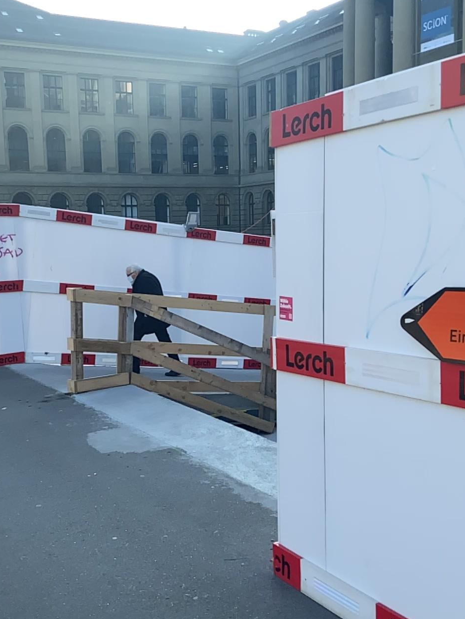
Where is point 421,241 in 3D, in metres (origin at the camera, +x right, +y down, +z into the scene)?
(0.64, -0.23, 2.72)

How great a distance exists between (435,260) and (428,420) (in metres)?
0.55

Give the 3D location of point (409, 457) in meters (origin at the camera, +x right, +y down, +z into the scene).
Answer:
(0.63, 0.53, 2.83)

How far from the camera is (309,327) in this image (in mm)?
3298

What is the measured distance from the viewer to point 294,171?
10.9 ft

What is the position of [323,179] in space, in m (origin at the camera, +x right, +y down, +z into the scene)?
(0.36, -0.52, 3.15)

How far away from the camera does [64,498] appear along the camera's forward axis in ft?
15.4

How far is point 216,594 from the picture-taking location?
3.41m

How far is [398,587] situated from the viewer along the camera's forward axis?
2914mm

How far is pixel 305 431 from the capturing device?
3.32 m

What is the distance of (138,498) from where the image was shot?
185 inches

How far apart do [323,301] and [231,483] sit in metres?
2.08

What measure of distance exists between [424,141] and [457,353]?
2.37ft

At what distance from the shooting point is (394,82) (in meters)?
2.79

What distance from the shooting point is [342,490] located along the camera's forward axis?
3.18 metres
